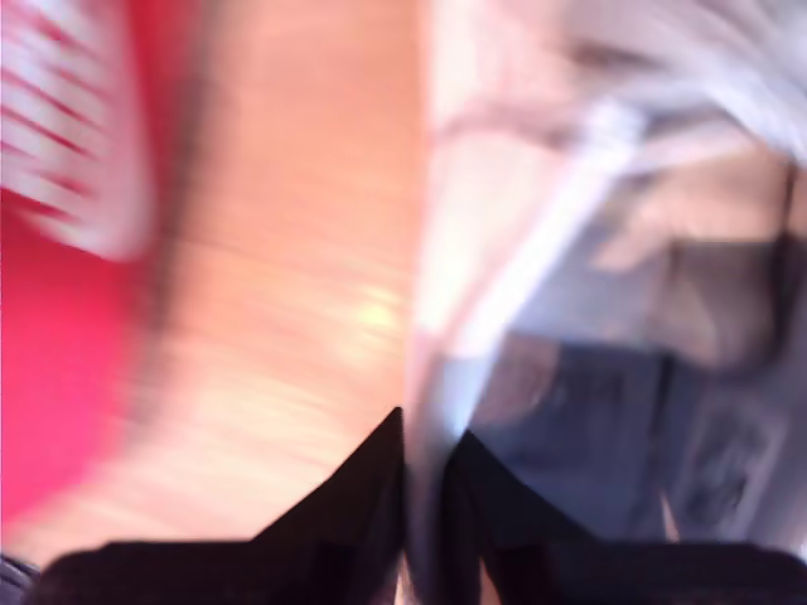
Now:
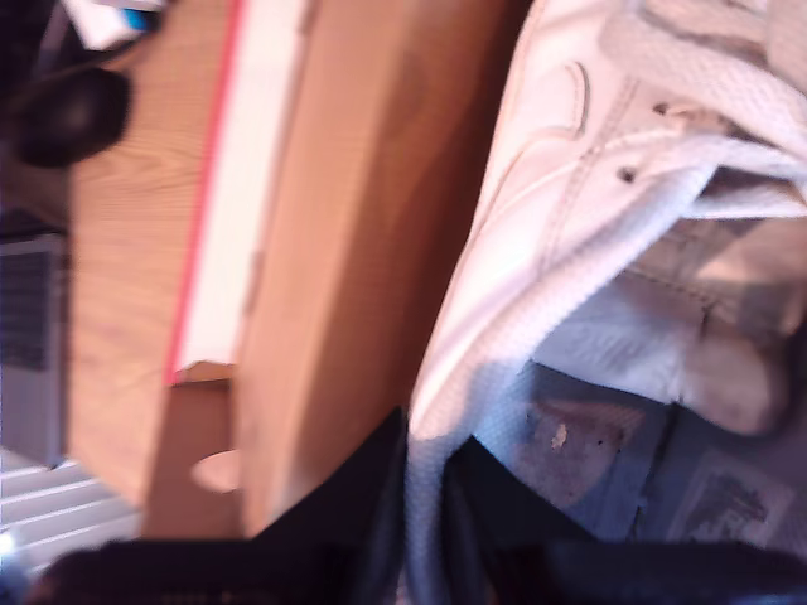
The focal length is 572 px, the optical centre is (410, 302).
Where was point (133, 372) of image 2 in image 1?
out of view
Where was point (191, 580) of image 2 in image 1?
on the gripper
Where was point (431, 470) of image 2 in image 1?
moved
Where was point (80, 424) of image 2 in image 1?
out of view
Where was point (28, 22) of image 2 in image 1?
out of view
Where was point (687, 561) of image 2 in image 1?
on the gripper
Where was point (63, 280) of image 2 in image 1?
out of view
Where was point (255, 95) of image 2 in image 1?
out of view
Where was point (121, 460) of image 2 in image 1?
out of view
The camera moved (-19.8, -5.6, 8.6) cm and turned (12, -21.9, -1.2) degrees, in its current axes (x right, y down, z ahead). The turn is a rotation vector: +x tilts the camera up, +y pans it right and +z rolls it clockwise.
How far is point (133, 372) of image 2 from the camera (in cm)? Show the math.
In image 1: out of view, so can't triangulate
Depth ≈ 49.0 cm
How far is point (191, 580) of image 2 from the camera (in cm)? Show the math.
In image 1: it moves with the camera, so can't triangulate
Depth ≈ 5.3 cm
